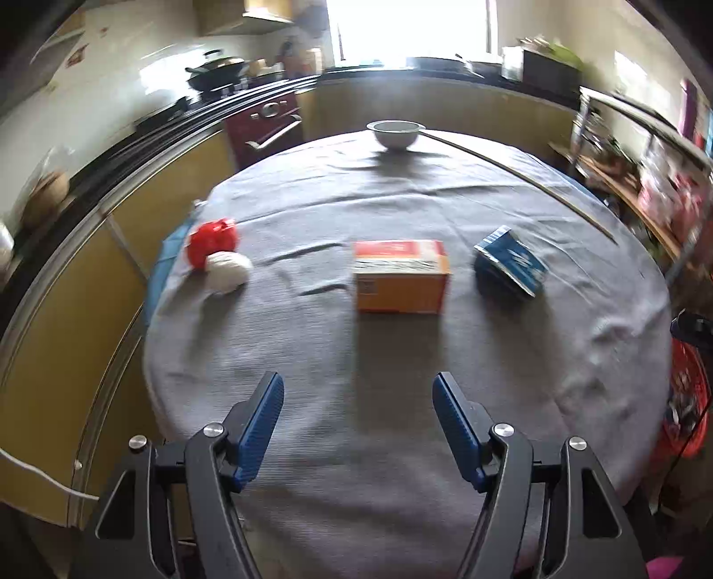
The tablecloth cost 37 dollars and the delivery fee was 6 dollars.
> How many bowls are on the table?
There is one bowl on the table.
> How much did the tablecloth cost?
37 dollars
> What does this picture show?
A two-jawed gripper faces a cloth-covered table in a kitchen, with boxes, crumpled wads, a bowl and a long thin stick on it.
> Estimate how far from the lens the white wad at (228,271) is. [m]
That's 0.269 meters.
